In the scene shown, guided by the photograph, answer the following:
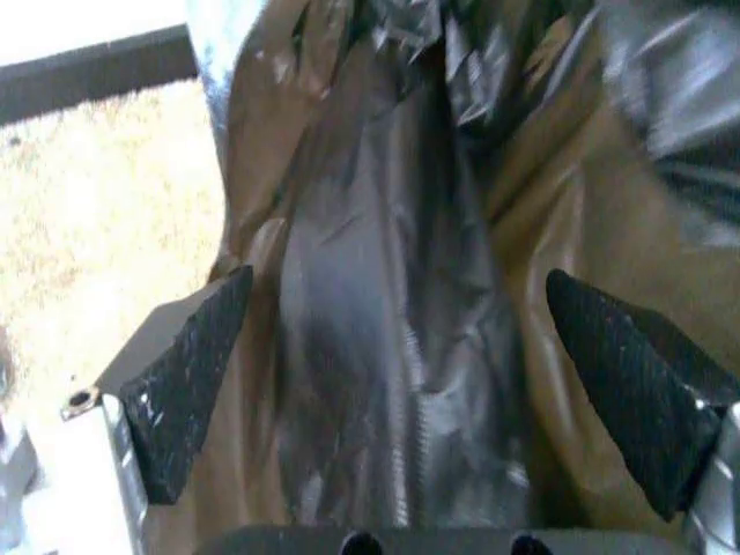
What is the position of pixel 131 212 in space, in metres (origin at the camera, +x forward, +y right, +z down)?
(0.375, -0.243, -0.053)

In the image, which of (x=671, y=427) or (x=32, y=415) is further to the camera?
(x=32, y=415)

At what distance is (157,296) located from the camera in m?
0.364

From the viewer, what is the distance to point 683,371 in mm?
76

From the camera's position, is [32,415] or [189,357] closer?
[189,357]

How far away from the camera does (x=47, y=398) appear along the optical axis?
13.29 inches

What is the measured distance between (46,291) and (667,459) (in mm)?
462

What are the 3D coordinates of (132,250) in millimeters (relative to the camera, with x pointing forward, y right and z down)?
(369, -237, -24)

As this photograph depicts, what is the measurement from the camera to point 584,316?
104mm

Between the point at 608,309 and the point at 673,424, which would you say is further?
the point at 608,309

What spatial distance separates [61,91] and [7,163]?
2.96 inches

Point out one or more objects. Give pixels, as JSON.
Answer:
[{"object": "garbage bag", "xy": [393, 288]}]

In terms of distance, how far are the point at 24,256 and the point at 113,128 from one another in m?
0.124

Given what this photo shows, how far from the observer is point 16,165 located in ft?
1.202

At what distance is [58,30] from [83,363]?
0.226 m

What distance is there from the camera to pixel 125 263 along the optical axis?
366mm

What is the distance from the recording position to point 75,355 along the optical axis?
347 mm

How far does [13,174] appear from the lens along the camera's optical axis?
0.365 m
